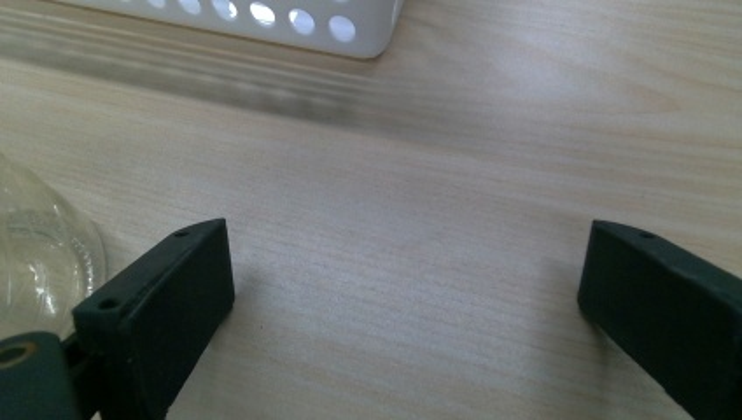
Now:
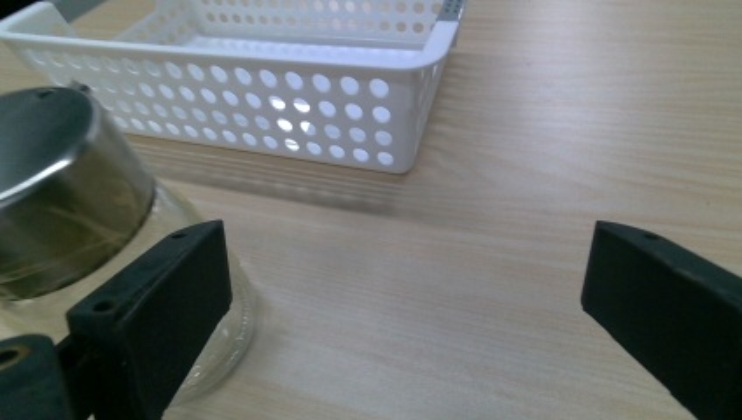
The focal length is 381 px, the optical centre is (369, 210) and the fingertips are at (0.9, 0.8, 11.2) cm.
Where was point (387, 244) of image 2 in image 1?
[340, 172]
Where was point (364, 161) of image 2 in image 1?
[310, 37]
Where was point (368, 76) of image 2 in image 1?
out of view
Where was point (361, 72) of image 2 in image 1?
out of view
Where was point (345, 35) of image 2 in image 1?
out of view
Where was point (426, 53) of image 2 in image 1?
out of view
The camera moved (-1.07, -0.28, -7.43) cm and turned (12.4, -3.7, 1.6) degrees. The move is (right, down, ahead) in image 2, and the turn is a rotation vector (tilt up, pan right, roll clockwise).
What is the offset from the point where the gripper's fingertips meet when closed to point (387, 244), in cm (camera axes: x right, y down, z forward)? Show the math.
In image 1: (340, 172)
Lens distortion: small
Without the rotation = (340, 172) rotated by (-12.4, 3.7, -1.6) degrees = (365, 255)
Shift in x = 365 − 387 = -22 px
Pixels from centre = 365 − 369 = -4 px
Depth = (focal length × move right − pixels from centre × move ahead) / shift = (381 × (-1.07) − (-4) × (-7.43)) / (-22) = (-407.67 − 29.72) / (-22) = -437.39 / (-22) = 19.9 cm
Right of the camera = (x − centre x) × depth / focal length = (387 − 369) × 19.9 / 381 = 0.9 cm
Down from the camera = (y − centre y) × depth / focal length = (244 − 210) × 19.9 / 381 = 1.8 cm
Offset = (right, down, depth) − fingertips = (0.9, 1.8, 19.9) − (0.9, 0.8, 11.2) = (0.0, 1.0, 8.7) cm
If I closed now, would that point be between the fingertips? no
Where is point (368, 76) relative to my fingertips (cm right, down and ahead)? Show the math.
In image 1: out of view, so can't triangulate
Depth by eye ≈ 16.6 cm
Right of the camera = (x − centre x) × depth / focal length = (368 − 369) × 16.6 / 381 = 0.0 cm
Down from the camera = (y − centre y) × depth / focal length = (76 − 210) × 16.6 / 381 = -5.8 cm
Offset = (right, down, depth) − fingertips = (0.0, -5.8, 16.6) − (0.9, 0.8, 11.2) = (-0.9, -6.6, 5.4) cm
If I closed now, would that point be between the fingertips? no
